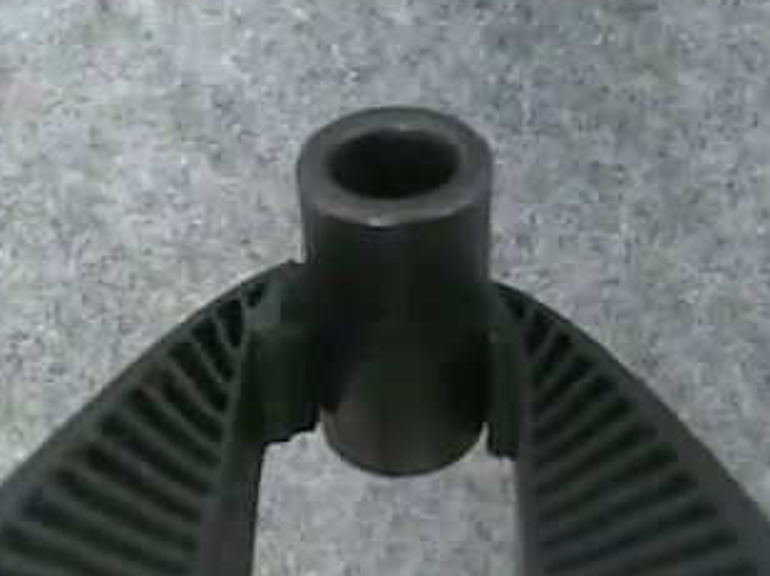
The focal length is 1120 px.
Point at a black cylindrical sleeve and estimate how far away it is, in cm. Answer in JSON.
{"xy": [393, 249], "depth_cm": 11.0}
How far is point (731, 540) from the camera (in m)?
0.09
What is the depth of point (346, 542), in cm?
20.8
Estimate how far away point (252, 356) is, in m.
0.12
